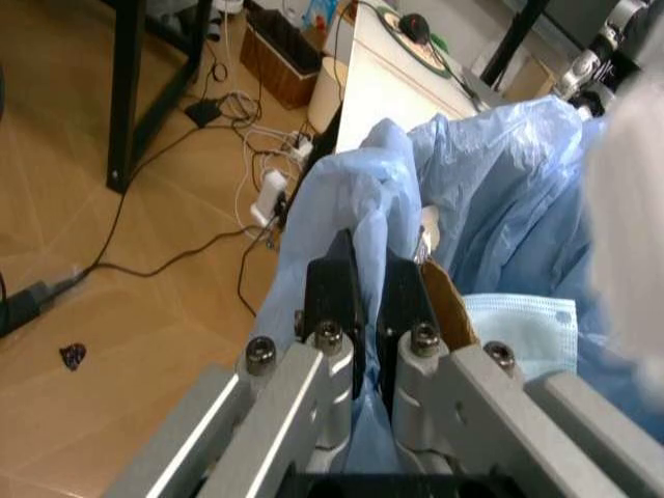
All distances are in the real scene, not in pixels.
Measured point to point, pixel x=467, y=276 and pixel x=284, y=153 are one hundred fifty-six centimetres apart.
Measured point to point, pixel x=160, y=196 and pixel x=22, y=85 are fifty-four centimetres apart.
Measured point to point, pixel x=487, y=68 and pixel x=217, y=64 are one hundred forty-three centimetres apart.
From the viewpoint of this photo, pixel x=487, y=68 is one hundred seventy-five centimetres away.
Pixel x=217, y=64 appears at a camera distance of one hundred seventy-nine centimetres.
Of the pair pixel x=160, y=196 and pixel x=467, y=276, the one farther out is pixel x=160, y=196.
